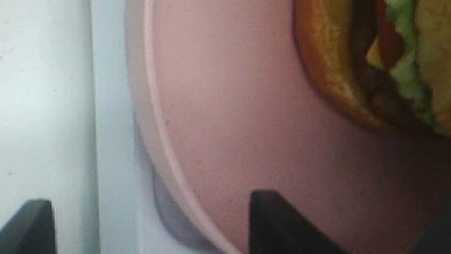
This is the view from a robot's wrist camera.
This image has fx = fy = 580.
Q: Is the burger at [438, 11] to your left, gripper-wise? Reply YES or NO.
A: NO
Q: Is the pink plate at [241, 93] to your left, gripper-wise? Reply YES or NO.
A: NO
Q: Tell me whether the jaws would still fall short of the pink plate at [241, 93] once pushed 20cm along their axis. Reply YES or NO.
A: NO
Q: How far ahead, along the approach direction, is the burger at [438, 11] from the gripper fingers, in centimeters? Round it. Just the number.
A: 8
